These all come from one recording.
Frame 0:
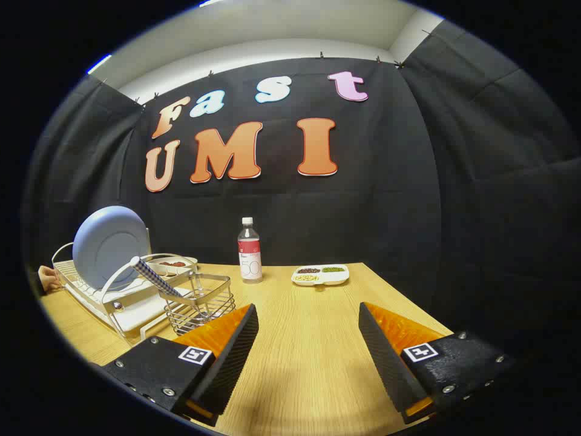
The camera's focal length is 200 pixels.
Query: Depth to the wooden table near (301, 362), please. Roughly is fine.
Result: Looks like 15 cm.
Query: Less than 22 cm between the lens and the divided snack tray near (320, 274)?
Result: No.
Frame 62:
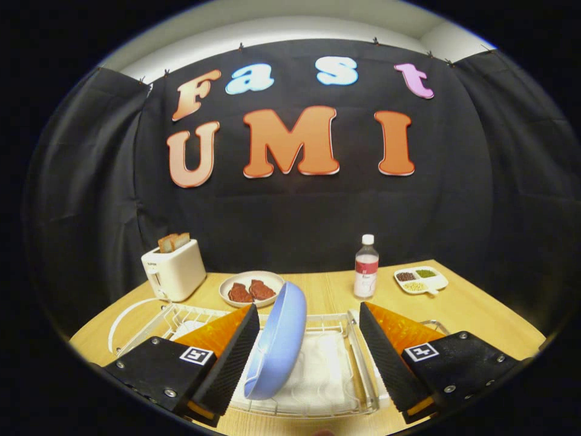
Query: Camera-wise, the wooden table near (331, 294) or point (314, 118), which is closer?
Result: the wooden table near (331, 294)
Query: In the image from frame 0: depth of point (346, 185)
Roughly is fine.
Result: It's 73 cm away.
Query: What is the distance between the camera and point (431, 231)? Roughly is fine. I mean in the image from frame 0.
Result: Approximately 62 cm.
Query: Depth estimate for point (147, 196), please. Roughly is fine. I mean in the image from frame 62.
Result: The depth is 76 cm.
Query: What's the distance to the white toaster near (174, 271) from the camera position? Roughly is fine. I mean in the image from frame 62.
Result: Approximately 45 cm.
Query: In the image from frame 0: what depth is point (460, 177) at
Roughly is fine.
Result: Looks like 51 cm.
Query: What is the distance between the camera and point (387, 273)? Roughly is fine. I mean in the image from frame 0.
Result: Its depth is about 69 cm.
